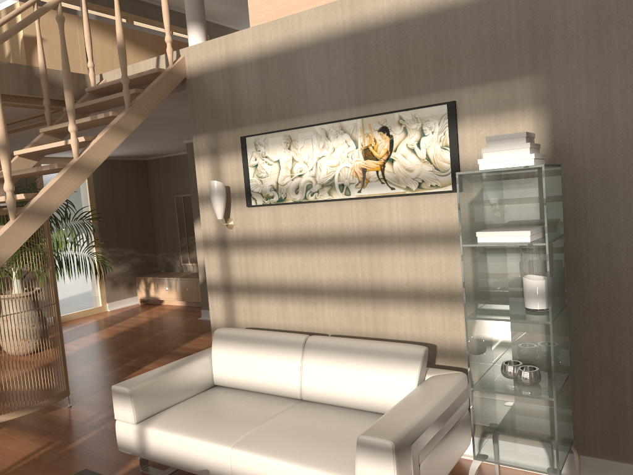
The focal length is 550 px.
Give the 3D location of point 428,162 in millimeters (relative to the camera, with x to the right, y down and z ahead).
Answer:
(625, -417, 3071)

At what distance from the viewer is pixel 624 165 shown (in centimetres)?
256

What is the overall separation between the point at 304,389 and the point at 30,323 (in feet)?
14.4

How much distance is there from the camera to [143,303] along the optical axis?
9.01 meters

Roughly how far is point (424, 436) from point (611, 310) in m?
1.12

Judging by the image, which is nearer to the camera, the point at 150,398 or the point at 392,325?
the point at 150,398

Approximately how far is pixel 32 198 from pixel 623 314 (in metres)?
3.18

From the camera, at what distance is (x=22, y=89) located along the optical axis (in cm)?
410

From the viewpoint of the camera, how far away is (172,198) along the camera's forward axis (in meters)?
9.08

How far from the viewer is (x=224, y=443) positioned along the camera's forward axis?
268 centimetres

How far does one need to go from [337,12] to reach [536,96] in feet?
4.27

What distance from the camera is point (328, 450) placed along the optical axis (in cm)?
249

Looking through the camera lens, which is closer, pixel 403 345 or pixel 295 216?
pixel 403 345

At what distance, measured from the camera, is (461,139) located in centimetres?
297

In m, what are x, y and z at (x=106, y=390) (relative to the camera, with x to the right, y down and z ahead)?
(-1.84, 1.34, 4.80)

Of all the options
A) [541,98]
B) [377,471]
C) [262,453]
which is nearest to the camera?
[377,471]

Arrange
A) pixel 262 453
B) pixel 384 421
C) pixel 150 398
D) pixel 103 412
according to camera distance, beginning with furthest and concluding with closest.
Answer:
pixel 103 412 → pixel 150 398 → pixel 262 453 → pixel 384 421

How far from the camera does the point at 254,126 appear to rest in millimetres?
3741

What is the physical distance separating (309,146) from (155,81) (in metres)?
1.25

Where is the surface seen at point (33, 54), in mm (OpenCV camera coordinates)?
(-2696, -1737, 5214)

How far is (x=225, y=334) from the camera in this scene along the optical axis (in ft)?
11.5

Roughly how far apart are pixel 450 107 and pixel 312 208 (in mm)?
1084
